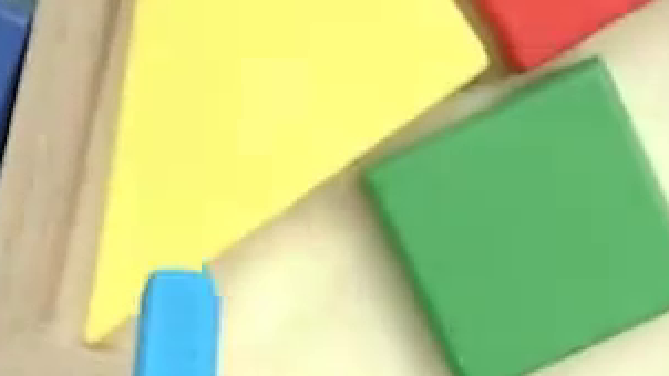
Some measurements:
Planning a pinch grasp on the green square near (532,224): how wide is it?
The span of the green square near (532,224) from edge to edge is 1.4 in.
The yellow triangle near (258,32) is how far from the camera?
The yellow triangle near (258,32) appears at a camera distance of 5.3 in.
What depth would a depth sensor at the camera report for the green square near (532,224)?
The camera is separated from the green square near (532,224) by 5.3 in.
